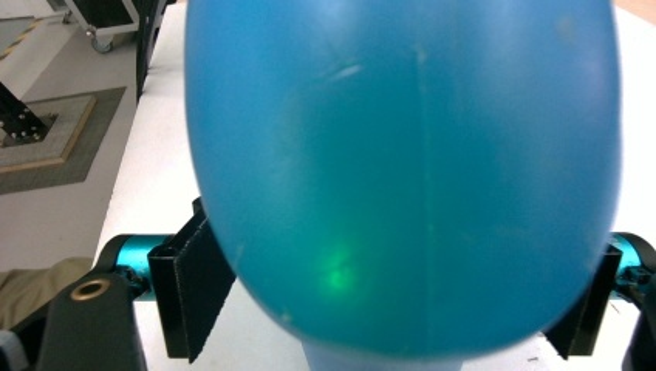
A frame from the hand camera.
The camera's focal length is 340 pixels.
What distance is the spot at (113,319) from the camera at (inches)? 2.1
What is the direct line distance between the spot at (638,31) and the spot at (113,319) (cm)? 45.5
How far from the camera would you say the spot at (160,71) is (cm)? 35.7
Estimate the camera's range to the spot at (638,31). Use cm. 31.9
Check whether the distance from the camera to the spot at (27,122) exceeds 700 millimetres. yes
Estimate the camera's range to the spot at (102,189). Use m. 1.210
